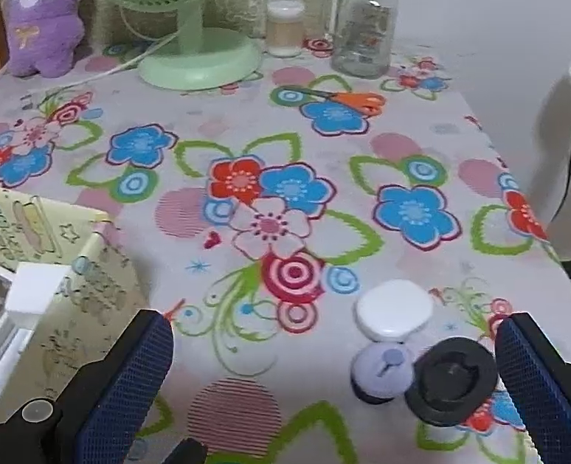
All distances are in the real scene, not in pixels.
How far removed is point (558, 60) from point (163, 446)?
861 mm

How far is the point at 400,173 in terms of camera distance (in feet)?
1.43

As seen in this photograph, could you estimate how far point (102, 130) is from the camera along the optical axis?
0.48 m

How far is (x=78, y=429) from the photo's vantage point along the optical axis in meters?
0.07

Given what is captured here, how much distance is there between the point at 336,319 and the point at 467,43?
23.40 inches

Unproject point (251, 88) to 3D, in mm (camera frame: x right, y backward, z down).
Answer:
(-44, -553, -179)

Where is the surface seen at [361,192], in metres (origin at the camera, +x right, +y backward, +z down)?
(0.071, -0.418, -0.037)

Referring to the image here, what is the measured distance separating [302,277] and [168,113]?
0.28 meters

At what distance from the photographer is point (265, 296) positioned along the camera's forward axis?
0.33m

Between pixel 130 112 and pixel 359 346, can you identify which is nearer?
pixel 359 346

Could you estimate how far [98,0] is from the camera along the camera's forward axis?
615 millimetres

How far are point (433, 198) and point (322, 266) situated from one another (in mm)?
139

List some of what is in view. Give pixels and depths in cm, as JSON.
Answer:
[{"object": "white case", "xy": [394, 310], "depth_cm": 30.5}, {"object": "white block", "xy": [37, 287], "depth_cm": 25.6}, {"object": "tabletop", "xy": [263, 132], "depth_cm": 48.4}]

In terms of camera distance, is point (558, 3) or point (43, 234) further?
point (558, 3)

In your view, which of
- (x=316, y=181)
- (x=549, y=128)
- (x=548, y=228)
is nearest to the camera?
(x=316, y=181)

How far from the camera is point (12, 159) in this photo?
44.7 cm

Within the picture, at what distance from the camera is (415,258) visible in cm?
36.1

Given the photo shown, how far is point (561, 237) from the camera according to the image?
3.506 feet
